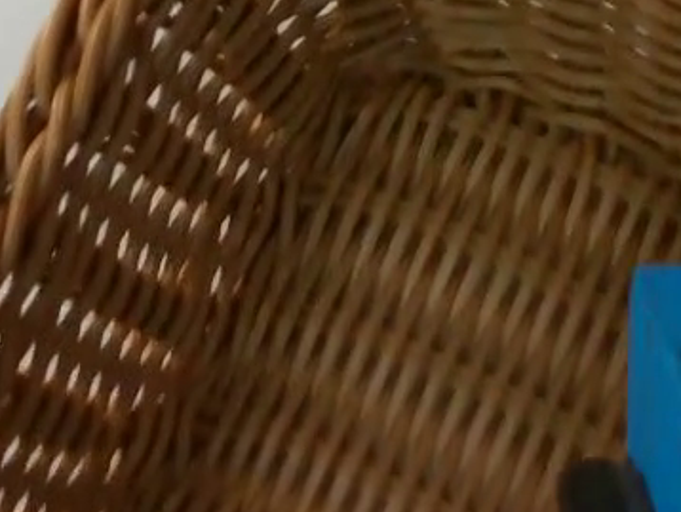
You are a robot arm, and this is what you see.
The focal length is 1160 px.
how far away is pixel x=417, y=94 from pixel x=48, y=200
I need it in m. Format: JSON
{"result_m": 0.081}

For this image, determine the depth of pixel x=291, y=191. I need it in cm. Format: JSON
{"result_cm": 24.0}

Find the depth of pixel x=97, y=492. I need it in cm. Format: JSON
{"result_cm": 22.6}

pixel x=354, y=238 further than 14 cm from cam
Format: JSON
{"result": true}

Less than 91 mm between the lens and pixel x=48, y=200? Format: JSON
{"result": false}

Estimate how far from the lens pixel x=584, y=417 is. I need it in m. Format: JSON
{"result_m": 0.219}

